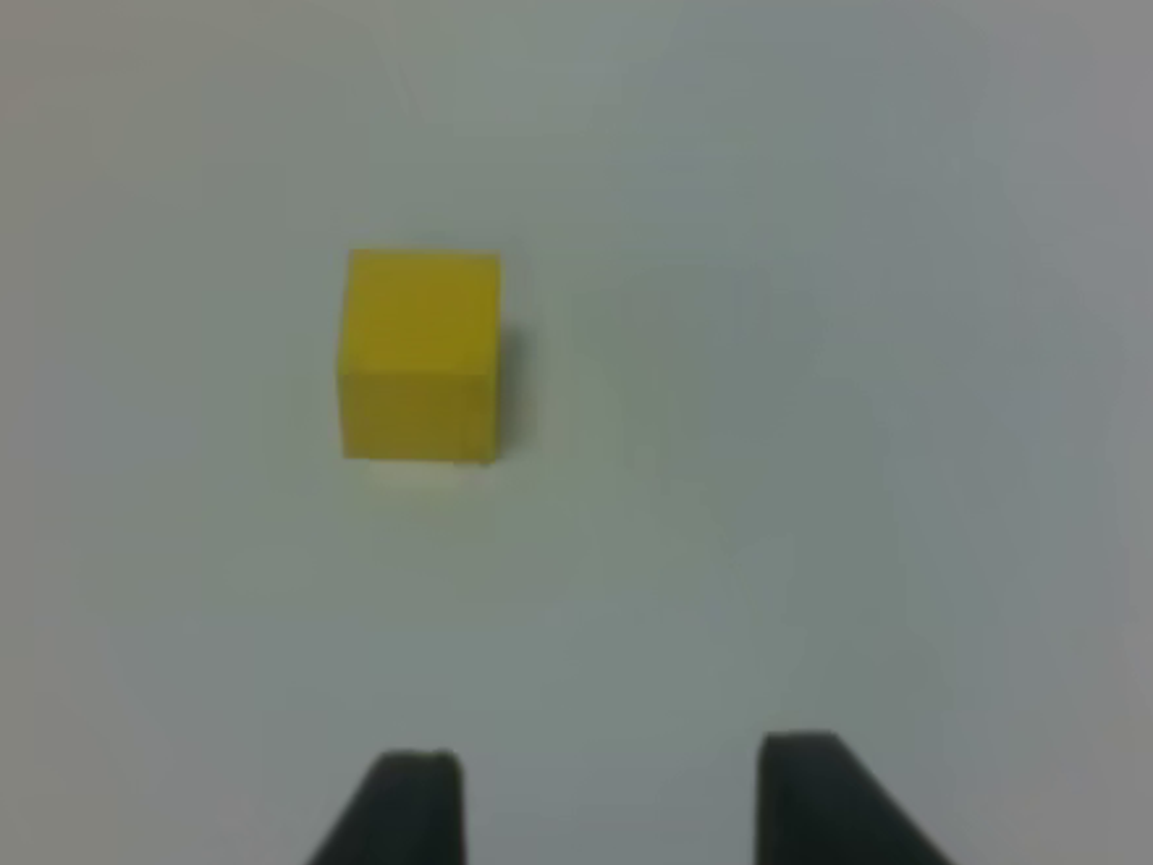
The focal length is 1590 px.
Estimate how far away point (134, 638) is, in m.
0.385
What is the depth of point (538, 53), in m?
0.519
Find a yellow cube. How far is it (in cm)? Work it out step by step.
Pixel: (417, 336)
Endpoints: (416, 460), (421, 253)
Apparent size = sqrt((421 - 416)**2 + (460 - 253)**2) = 207 px
Actual size ~ 5.4 cm
Depth = focal length * actual size / apparent size = 1590 * 5.4 / 207 = 41.5 cm
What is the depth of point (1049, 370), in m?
0.453
